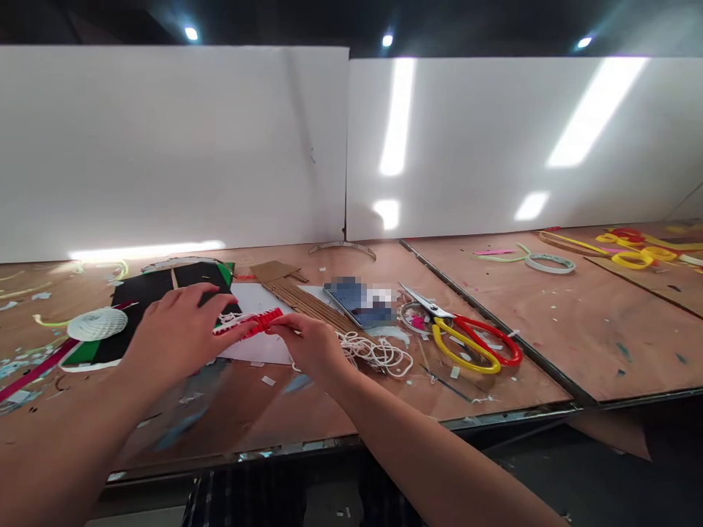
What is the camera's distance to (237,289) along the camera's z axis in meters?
0.48

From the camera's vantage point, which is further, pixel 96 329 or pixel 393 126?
pixel 393 126

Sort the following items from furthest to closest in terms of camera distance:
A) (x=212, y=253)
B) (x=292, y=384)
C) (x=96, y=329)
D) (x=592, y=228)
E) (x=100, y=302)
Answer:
(x=592, y=228) > (x=212, y=253) > (x=100, y=302) > (x=96, y=329) > (x=292, y=384)

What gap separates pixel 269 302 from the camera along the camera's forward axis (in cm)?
43.8

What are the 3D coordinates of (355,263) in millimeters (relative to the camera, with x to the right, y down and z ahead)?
(8, 1, 594)

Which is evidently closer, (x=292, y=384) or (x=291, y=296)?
(x=292, y=384)

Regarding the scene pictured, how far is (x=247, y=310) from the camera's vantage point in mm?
412

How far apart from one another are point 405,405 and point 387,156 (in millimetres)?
627

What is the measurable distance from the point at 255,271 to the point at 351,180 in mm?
387

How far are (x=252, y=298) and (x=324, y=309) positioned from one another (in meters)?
0.15

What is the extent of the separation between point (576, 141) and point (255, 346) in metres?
0.99

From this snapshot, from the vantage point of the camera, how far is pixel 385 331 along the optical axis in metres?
0.39

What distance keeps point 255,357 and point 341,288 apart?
241 millimetres

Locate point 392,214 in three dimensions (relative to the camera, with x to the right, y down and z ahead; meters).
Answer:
(0.112, -0.182, 0.678)

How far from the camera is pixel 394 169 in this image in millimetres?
604

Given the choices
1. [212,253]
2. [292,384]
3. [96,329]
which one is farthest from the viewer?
[212,253]

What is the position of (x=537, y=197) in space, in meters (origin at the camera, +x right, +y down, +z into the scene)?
(0.550, -0.260, 0.774)

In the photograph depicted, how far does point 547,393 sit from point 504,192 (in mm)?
665

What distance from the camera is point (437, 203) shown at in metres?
0.70

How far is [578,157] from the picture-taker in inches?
28.53

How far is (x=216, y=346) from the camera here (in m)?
0.22

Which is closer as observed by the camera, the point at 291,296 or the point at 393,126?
the point at 291,296

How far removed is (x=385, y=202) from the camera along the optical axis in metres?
0.65
